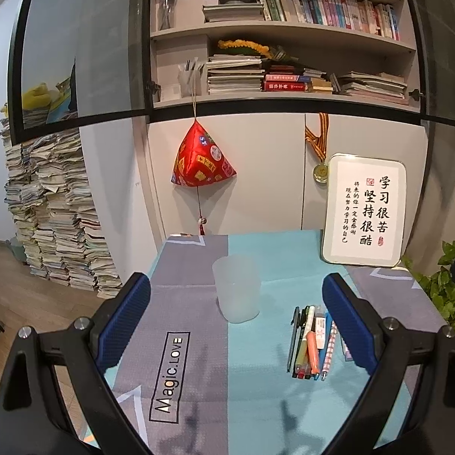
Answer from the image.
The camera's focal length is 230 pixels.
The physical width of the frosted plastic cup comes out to 0.066 m.
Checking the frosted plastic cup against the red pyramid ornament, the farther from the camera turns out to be the red pyramid ornament.
